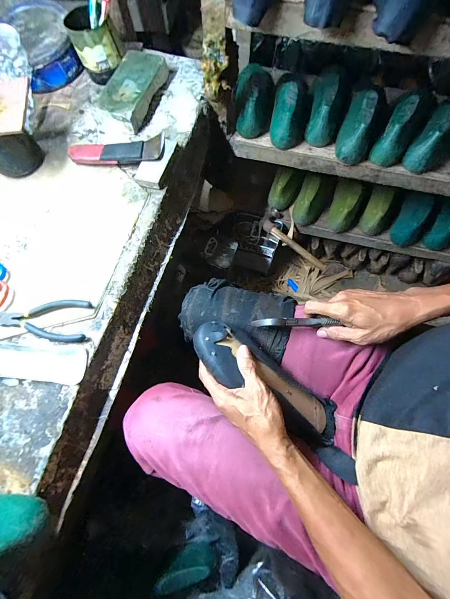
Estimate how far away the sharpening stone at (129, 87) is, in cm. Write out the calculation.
Opposite edges: (158, 54), (116, 119)
Actual size ≈ 16.1 cm
Apparent size = √((158 - 116)² + (119 - 54)²) = 77 px
Focal length ≈ 270 px
Depth = focal length × actual size / apparent size = 270 × 16.1 / 77 = 56.5 cm
